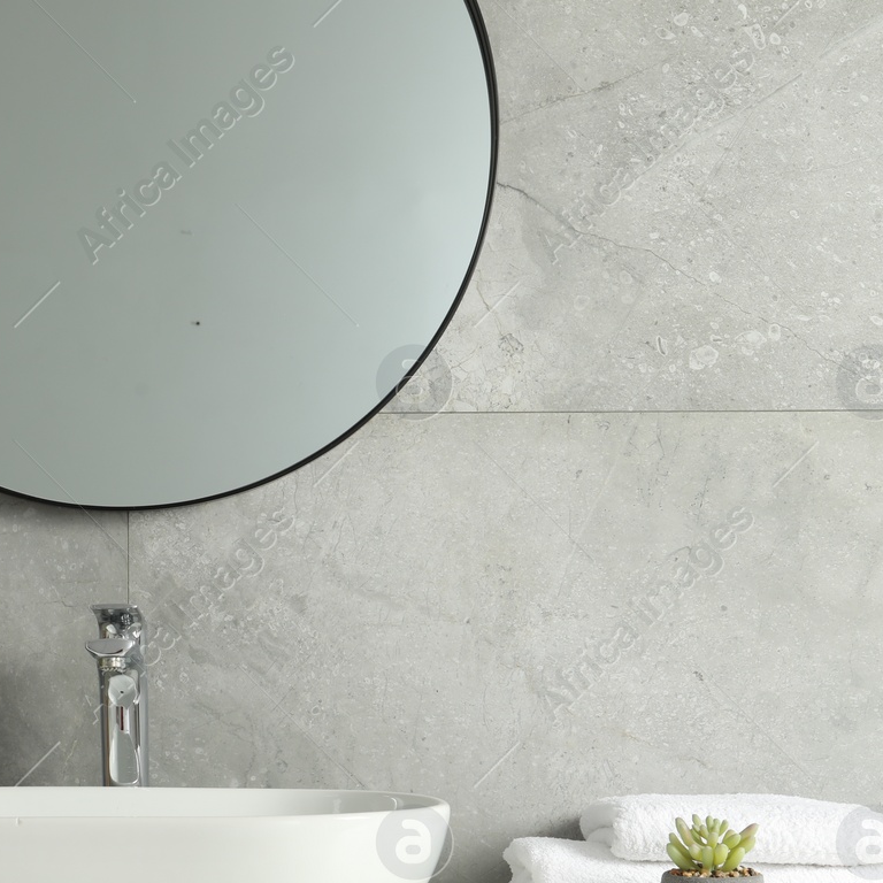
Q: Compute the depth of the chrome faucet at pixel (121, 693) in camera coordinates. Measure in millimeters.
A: ~1422mm
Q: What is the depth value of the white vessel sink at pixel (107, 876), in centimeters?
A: ~113.5cm
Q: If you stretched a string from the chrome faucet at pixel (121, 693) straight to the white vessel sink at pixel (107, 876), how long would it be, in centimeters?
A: ~30.6cm
